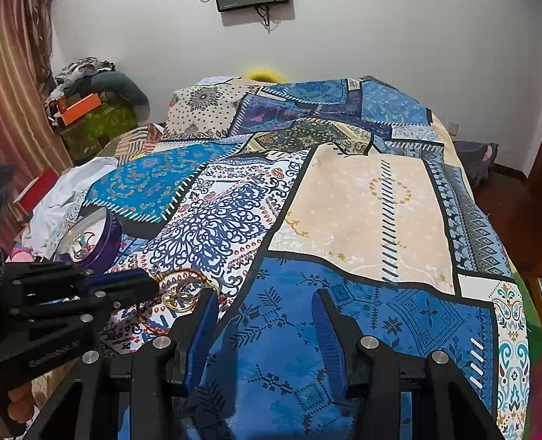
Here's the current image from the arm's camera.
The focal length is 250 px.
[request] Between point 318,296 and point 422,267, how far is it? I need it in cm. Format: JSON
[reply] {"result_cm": 11.9}
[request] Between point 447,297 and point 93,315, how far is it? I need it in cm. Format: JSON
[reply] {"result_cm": 24.1}
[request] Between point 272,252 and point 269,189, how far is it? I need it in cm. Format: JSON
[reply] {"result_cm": 8.3}
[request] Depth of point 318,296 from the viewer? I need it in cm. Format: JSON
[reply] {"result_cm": 11.3}
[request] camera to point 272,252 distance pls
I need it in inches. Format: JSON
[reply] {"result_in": 7.4}
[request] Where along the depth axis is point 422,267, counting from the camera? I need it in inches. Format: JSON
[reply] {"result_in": 6.8}
